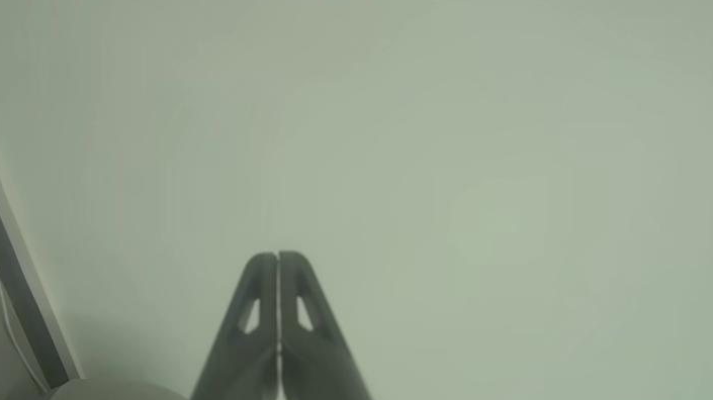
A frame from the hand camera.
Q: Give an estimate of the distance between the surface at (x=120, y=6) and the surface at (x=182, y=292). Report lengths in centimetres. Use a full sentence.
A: Taking depth into account, the surface at (x=120, y=6) and the surface at (x=182, y=292) are 43 cm apart.
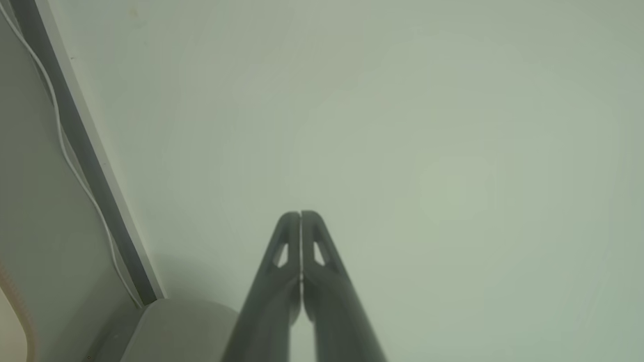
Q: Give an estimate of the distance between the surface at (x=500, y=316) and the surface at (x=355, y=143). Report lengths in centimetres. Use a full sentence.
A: Taking depth into account, the surface at (x=500, y=316) and the surface at (x=355, y=143) are 63 cm apart.
